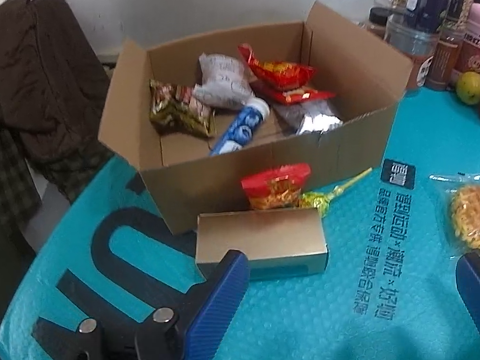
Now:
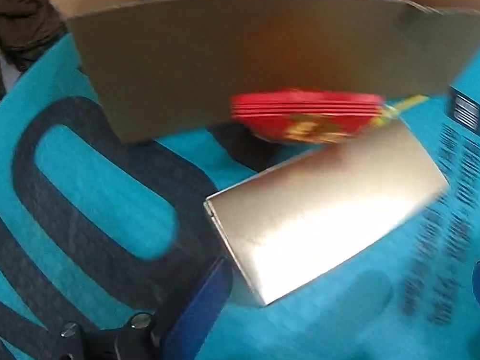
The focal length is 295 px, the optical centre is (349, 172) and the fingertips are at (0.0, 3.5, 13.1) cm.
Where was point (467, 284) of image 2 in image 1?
[404, 290]
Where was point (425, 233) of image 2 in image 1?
[366, 262]
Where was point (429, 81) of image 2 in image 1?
[365, 161]
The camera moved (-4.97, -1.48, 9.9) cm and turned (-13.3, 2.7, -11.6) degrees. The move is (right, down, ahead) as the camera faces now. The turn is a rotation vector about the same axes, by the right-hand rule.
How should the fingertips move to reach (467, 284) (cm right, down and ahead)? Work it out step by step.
Same point in image 1: (404, 290)
Lens distortion: too large to triangulate
Estimated depth ≈ 15.5 cm
Right of the camera ≈ 7.0 cm
Down from the camera ≈ 6.6 cm
From the fingertips = (right, down, depth) − fingertips = (7.0, 6.6, 15.5) − (0.0, 3.5, 13.1) = (7.0, 3.1, 2.4) cm
Is that point where the fingertips would close? no
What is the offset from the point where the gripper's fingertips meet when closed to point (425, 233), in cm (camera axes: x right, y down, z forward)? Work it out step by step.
Same point in image 1: (366, 262)
Lens distortion: small
Without the rotation = (366, 262) rotated by (13.3, -2.7, 11.6) degrees = (341, 191)
Shift in x = 341 − 425 = -84 px
Pixels from centre = 341 − 349 = -8 px
Depth = (focal length × move right − pixels from centre × move ahead) / shift = (295 × (-4.97) − (-8) × 9.9) / (-84) = (-1466.15 − (-79.2)) / (-84) = -1386.95 / (-84) = 16.5 cm
Right of the camera ≈ 4.4 cm
Down from the camera ≈ 3.6 cm
From the fingertips = (right, down, depth) − fingertips = (4.4, 3.6, 16.5) − (0.0, 3.5, 13.1) = (4.4, 0.1, 3.4) cm
Is that point where the fingertips would close? no
